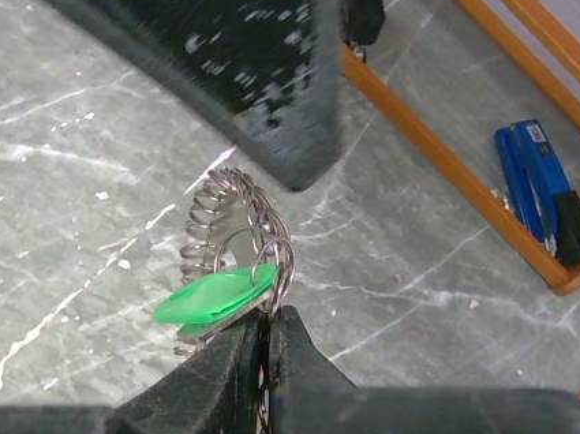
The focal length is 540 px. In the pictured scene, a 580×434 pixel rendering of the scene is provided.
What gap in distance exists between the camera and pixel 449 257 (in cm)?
50.7

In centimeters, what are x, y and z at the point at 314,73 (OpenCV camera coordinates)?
(0.4, -2.4, 9.1)

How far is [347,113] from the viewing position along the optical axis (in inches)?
20.49

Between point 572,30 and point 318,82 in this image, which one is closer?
point 318,82

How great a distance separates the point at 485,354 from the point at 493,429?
1.631ft

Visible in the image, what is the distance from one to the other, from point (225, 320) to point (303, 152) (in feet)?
0.183

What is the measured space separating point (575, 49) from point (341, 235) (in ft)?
0.758

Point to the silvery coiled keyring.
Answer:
(259, 212)

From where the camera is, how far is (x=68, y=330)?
15.66 inches

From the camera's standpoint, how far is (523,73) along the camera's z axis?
596 millimetres

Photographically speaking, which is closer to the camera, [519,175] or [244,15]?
[244,15]

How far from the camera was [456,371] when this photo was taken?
18.74 inches

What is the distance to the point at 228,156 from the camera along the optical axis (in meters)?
0.475

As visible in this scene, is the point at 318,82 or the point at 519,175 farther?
the point at 519,175

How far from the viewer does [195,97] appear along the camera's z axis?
9.2cm

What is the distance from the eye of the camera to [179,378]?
0.092 meters

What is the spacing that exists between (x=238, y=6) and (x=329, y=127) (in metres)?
0.025

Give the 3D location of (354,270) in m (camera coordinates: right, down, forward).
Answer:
(0.057, 0.048, 0.477)
